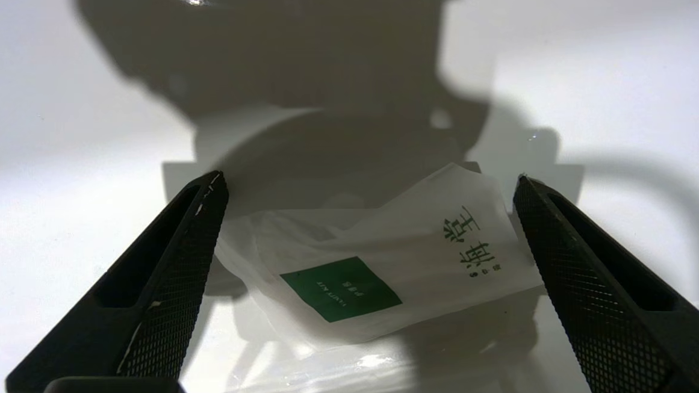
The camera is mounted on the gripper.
Prompt: Which one is closer to the lens, the spot at pixel [292, 380] or the spot at pixel [667, 177], in this image?
Response: The spot at pixel [667, 177].

Prompt: The spot at pixel [631, 183] is how far from the camera? Answer in mm. A rough figure will do.
Response: 128 millimeters.

Prompt: What depth would a depth sensor at the camera report for the spot at pixel [207, 247]? Answer in mm. A rough figure will do.
Response: 105 millimeters.

Prompt: distance from the spot at pixel [431, 262] to the spot at pixel [631, 183]? Answer in mm. A rough figure will do.
Response: 74 millimeters.

Prompt: How far do you reckon the spot at pixel [207, 247] is from the spot at pixel [146, 203]? Answer in mm. A rough figure will do.
Response: 37 millimeters.

Prompt: Under 70 millimeters from the camera, the spot at pixel [146, 203]? Yes or no?
Response: No.

